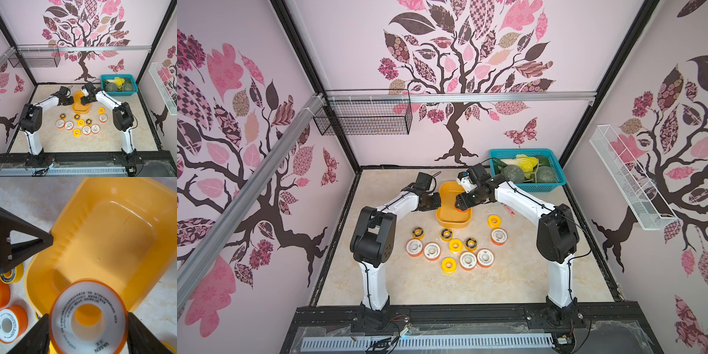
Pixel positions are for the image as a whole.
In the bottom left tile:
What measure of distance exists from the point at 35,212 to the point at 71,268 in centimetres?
16.4

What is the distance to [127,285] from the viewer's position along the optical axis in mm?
194

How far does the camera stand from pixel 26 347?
0.06 metres

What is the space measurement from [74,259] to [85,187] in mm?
126

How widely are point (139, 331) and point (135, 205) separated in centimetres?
19.6

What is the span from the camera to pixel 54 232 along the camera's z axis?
0.17 metres

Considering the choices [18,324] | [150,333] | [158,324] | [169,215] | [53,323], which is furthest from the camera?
[18,324]

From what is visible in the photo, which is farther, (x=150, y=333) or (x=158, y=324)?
(x=158, y=324)

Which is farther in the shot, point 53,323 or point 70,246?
point 70,246

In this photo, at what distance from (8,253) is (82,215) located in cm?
14.5

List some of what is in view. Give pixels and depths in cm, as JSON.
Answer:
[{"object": "shallow yellow-orange plastic storage box", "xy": [118, 238], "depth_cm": 20.1}]

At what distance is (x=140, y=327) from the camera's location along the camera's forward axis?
0.243ft

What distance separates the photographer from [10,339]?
8.78 inches

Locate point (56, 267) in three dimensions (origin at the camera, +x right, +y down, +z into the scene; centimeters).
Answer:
(-7.4, 0.4, 22.6)

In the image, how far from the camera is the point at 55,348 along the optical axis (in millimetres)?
89

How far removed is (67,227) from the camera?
0.19 m

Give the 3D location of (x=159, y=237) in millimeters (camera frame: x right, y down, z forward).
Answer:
(130, -48, 180)

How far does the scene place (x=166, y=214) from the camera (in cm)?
15.7
